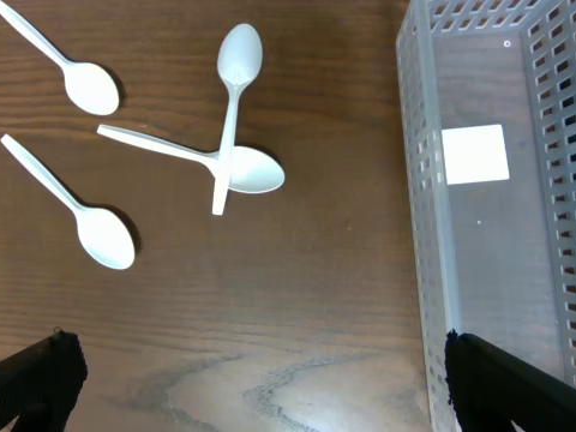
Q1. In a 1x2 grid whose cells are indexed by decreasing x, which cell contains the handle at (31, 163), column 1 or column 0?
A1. column 1

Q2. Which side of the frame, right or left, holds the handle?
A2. left

